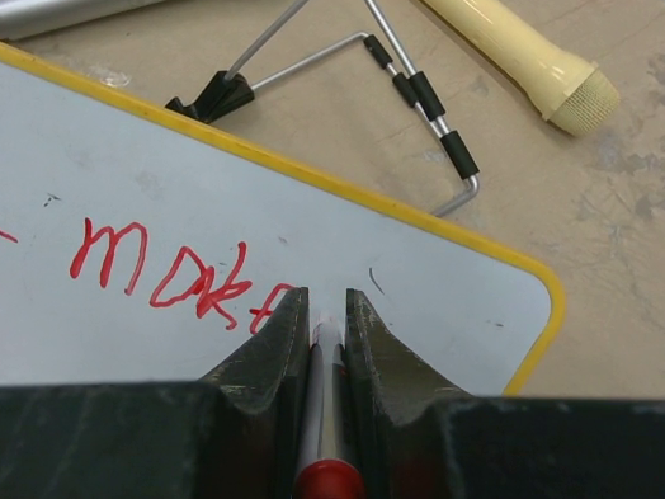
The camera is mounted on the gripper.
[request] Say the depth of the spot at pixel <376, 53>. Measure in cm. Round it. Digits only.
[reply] 37
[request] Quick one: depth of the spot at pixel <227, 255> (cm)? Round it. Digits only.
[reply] 21
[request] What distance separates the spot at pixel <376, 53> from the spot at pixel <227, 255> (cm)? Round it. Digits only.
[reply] 24
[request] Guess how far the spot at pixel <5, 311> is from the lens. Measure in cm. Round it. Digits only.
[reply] 21
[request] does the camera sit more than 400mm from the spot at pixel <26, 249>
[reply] no
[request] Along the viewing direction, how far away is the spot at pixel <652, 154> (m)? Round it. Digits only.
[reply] 0.38
